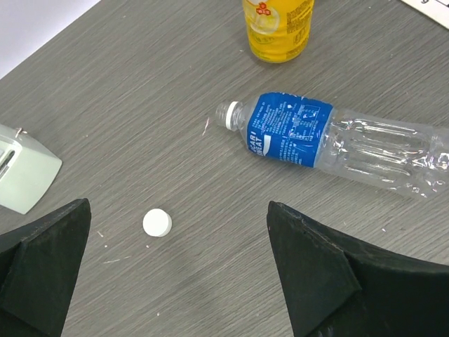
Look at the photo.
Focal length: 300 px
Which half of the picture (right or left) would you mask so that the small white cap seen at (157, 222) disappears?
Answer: left
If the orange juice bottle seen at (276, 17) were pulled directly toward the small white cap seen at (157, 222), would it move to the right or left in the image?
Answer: left
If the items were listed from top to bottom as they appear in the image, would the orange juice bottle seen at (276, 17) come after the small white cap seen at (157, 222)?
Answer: no
